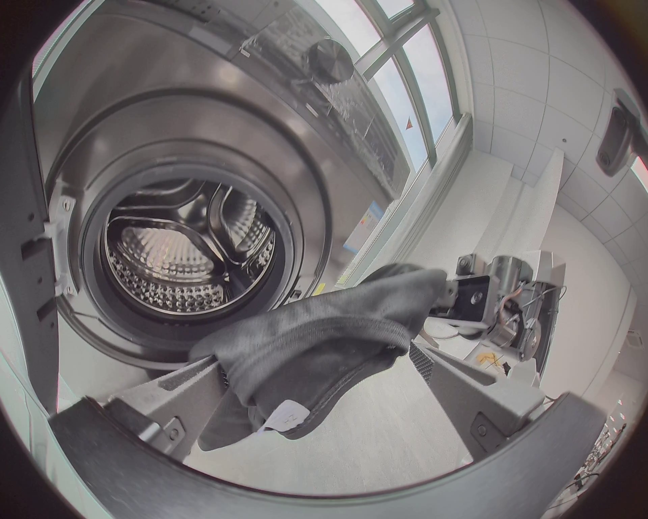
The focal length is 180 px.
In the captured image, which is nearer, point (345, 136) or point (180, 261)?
point (345, 136)

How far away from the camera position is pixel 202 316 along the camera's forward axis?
320 millimetres

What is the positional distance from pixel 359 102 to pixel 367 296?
0.858 feet

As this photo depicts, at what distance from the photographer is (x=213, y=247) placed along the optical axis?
0.486 metres

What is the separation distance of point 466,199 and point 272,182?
269.5cm

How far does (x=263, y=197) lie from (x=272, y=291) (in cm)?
18.8

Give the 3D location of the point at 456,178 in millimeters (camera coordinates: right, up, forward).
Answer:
(1883, 1147, 1969)

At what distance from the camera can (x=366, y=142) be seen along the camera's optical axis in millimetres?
234

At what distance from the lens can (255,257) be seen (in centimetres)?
59.5

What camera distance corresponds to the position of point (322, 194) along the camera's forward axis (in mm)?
258

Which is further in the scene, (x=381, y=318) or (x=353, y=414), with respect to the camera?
(x=353, y=414)

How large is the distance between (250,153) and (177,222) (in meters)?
0.366

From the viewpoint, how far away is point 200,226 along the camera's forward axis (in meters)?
0.422

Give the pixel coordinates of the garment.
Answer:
(318, 344)

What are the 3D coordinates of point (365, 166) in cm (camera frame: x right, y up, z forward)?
(6.9, 15.4, 26.5)

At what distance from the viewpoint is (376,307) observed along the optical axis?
10.7 cm

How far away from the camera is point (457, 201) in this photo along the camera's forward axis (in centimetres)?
194.4

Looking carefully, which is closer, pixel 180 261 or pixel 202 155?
pixel 202 155
